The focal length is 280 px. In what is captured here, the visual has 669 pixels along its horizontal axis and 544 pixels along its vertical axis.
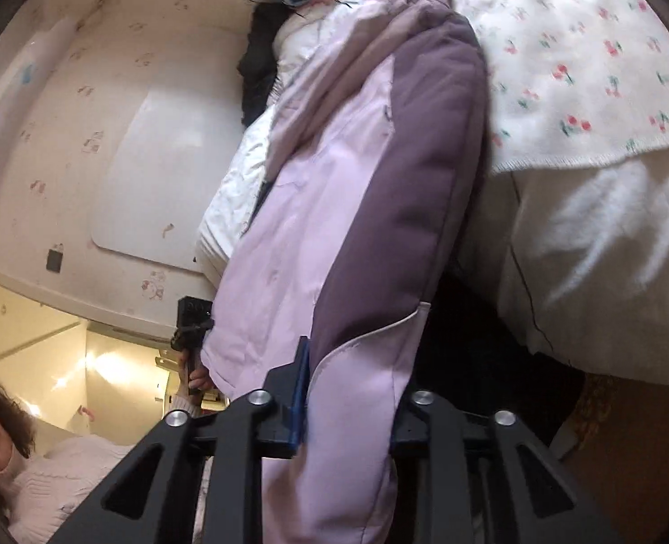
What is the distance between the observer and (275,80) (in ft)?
2.89

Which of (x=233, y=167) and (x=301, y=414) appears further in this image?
(x=233, y=167)

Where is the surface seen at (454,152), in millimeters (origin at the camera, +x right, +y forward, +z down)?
(52, 103, -52)

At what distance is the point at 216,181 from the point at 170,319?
0.60 m

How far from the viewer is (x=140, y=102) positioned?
0.83 meters

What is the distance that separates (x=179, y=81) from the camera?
2.978 ft

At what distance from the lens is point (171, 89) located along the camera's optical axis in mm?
895

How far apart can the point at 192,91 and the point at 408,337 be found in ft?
4.57

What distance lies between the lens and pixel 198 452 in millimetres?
65

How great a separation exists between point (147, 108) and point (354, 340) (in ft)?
4.48

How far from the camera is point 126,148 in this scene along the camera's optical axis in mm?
823

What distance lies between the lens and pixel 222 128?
1.03 m

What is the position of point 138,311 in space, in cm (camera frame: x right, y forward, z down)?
(-77.8, 87.9, 15.3)

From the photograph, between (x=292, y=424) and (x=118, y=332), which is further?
(x=118, y=332)

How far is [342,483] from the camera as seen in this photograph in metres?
0.07

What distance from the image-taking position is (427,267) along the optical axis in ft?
0.30

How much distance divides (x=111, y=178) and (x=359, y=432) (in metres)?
1.25

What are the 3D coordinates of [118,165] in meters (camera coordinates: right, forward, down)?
(-0.899, 0.811, -0.446)

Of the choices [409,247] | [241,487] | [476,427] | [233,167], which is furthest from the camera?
[233,167]

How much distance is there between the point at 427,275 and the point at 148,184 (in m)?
1.18

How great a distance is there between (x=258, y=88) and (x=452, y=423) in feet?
3.85

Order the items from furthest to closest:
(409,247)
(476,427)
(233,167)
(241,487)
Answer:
(233,167), (409,247), (476,427), (241,487)

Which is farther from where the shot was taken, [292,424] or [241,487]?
[292,424]
